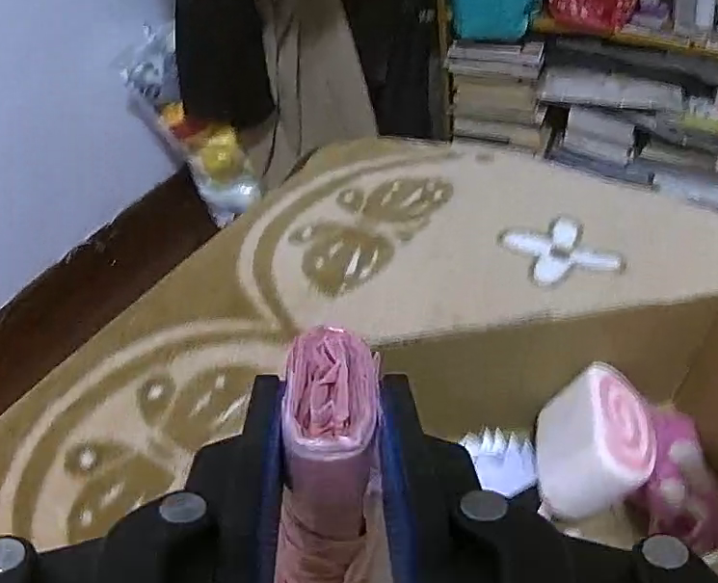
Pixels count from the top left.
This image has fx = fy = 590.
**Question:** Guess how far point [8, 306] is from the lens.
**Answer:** about 108.6 cm

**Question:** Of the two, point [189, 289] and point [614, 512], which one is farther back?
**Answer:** point [189, 289]

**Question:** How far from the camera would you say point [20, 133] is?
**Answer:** about 100.2 cm

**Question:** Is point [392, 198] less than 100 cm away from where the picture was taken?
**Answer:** yep

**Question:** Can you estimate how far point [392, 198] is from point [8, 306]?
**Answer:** about 91.1 cm

